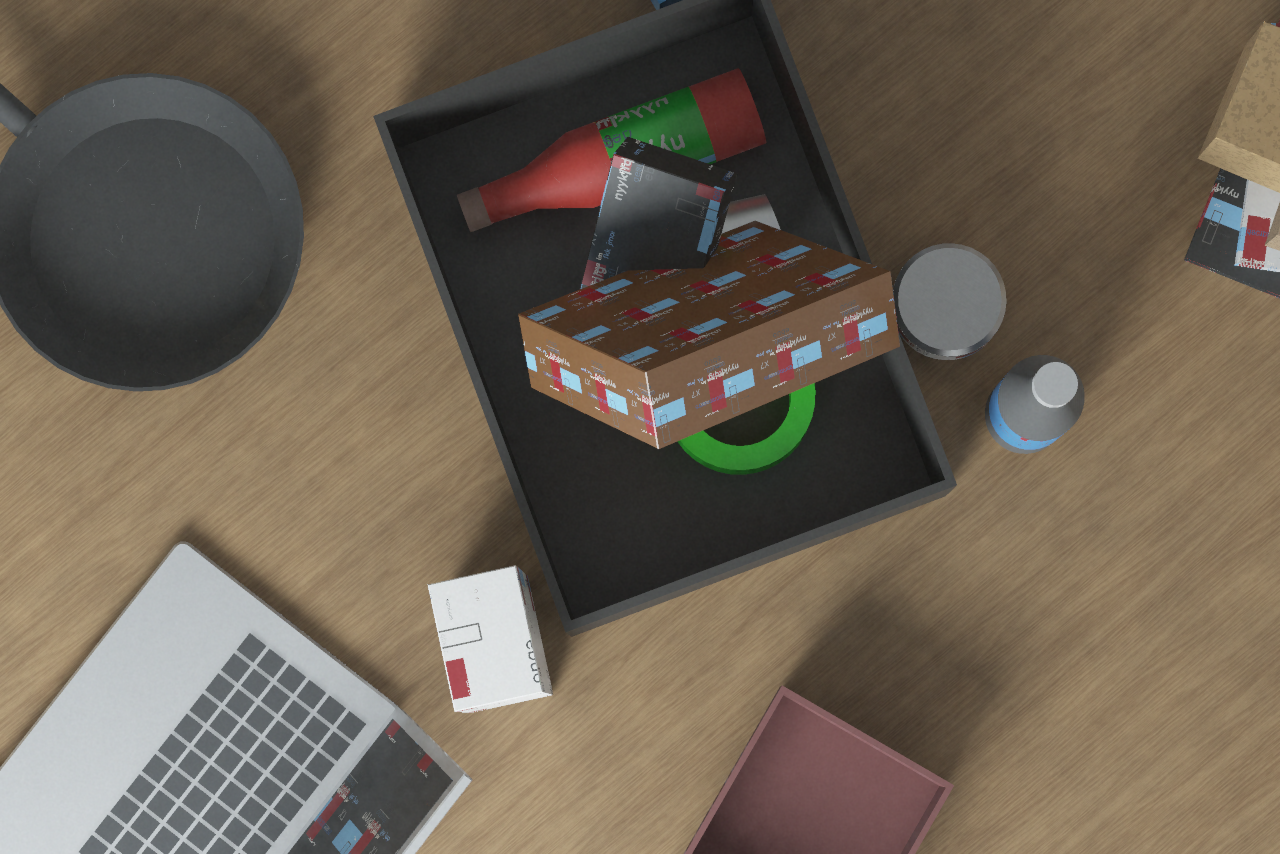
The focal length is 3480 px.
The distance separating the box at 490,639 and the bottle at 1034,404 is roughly 41 cm.
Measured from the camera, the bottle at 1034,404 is 243 cm away.
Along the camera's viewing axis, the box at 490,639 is 244 cm out.
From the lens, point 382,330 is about 263 cm away.
